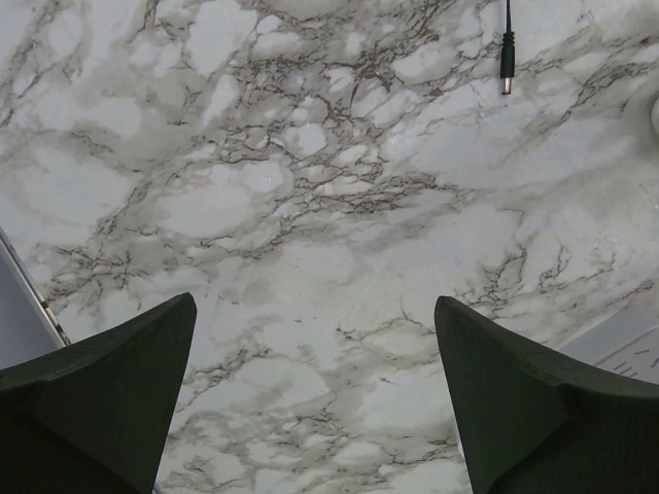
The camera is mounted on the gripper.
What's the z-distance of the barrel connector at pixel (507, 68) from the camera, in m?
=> 0.247 m
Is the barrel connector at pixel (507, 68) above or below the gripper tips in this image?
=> Above
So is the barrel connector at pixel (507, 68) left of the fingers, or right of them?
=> Right
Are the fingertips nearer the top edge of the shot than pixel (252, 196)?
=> No
